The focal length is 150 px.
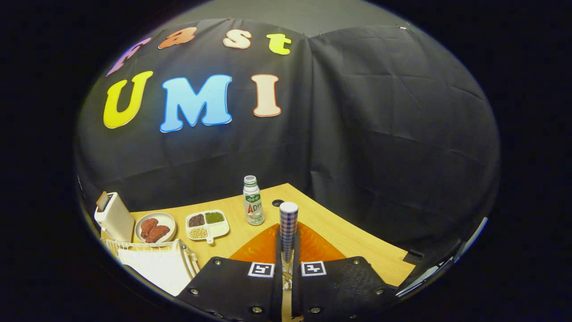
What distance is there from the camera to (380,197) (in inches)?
27.03

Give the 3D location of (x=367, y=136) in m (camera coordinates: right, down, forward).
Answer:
(0.421, -0.188, 0.699)

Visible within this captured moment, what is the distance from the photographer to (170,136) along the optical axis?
477mm

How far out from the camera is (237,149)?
70.8 centimetres

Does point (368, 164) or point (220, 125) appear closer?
point (220, 125)

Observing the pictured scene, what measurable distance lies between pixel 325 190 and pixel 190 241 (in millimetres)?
858

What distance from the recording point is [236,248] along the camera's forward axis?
33.7 centimetres

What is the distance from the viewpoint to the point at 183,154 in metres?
0.538

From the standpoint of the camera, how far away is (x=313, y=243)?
0.098 m

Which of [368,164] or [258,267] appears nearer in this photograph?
[258,267]

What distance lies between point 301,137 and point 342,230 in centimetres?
71.2

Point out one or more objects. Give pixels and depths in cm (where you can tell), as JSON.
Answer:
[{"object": "spoon", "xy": [288, 228], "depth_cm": 10.1}, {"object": "white toaster", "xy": [114, 217]}, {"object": "small white bottle", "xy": [253, 201], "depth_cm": 40.4}, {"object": "white wire dish rack", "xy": [153, 261]}, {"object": "orange plate", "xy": [319, 247], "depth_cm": 9.1}]

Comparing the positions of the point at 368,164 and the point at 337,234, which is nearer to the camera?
the point at 337,234

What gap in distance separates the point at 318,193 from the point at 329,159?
0.291 metres

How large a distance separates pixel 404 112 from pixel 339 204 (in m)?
0.756

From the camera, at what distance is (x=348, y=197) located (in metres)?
0.848

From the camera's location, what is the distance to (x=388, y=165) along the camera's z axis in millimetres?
633

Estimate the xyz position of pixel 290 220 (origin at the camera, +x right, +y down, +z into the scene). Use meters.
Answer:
(0.001, 0.044, 0.098)
